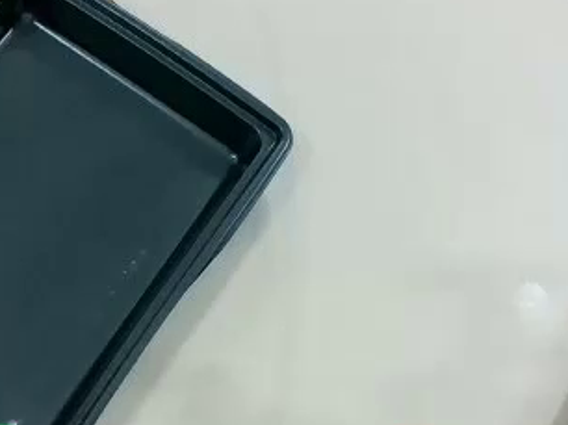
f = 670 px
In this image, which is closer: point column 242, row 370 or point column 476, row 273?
Point column 242, row 370.
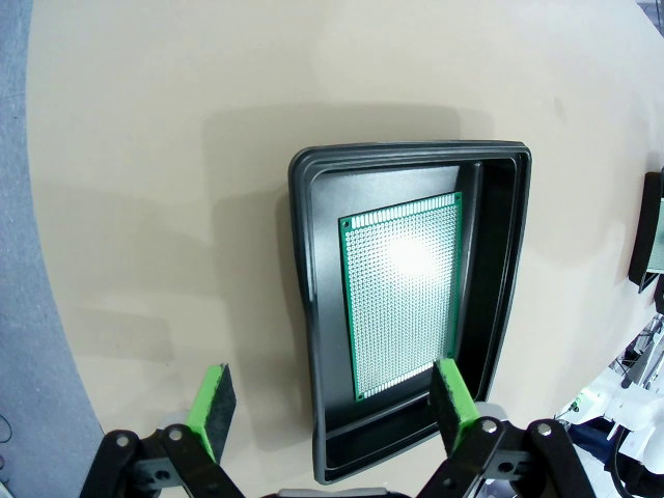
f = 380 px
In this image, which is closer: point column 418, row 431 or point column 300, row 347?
Point column 300, row 347.
